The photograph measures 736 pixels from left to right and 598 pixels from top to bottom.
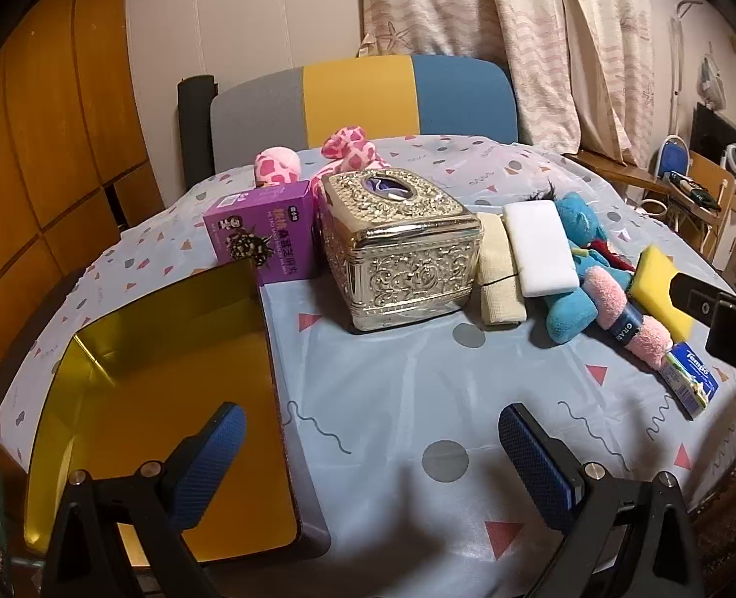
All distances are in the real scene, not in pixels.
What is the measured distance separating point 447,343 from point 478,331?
0.112ft

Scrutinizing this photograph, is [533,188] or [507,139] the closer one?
[533,188]

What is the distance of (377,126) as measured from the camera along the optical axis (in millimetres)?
883

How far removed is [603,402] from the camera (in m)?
0.18

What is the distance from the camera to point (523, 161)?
1.877 feet

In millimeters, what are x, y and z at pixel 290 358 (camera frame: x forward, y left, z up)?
(252, 67, -51)

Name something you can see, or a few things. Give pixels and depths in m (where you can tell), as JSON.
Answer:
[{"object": "shallow mirror-bright gold tray", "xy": [143, 336]}, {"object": "purple carton", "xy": [258, 227], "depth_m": 0.297}]

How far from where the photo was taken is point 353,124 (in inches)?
34.68

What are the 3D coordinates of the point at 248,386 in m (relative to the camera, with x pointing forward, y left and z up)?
(0.232, 0.100, -0.072)

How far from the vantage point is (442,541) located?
0.425 feet

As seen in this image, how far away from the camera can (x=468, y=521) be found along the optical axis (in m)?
0.14

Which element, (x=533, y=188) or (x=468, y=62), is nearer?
(x=533, y=188)

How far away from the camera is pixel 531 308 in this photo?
0.919 ft

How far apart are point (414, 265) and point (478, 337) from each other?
88 millimetres

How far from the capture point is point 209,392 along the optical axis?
22.8 centimetres

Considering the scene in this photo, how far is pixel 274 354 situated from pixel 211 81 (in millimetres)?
1299

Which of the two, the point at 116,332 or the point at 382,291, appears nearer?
the point at 382,291

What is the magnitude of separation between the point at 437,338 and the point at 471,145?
63.3 cm
